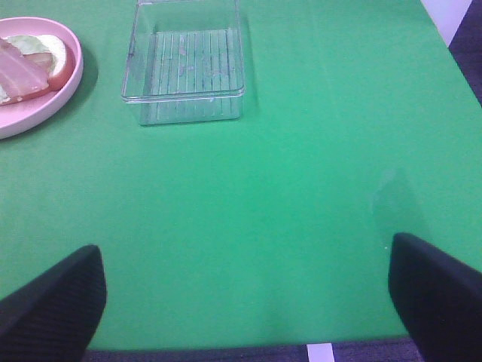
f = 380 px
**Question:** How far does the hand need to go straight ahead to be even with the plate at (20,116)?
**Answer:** Approximately 33.4cm.

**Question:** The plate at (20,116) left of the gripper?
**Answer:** Yes.

